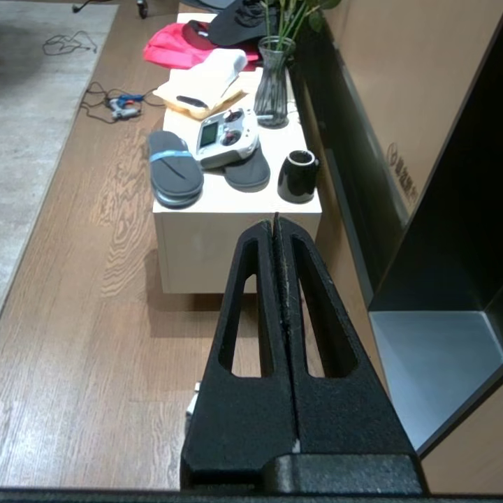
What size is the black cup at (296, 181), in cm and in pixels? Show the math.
Actual size ≈ 11.7 cm
Opposite edges: (293, 202), (302, 150)
Size in pixels = √((302 − 293)² + (202 − 150)²) = 53 px
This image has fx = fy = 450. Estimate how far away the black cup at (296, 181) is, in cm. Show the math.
Distance from the camera = focal length × actual size ÷ size in pixels = 450 × 11.7 ÷ 53 = 99.3 cm
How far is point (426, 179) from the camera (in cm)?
66.0
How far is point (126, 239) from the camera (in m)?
1.482
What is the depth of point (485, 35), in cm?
52.5
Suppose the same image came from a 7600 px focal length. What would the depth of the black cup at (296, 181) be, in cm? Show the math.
Distance from the camera = focal length × actual size ÷ size in pixels = 7600 × 11.7 ÷ 53 = 1677.7 cm
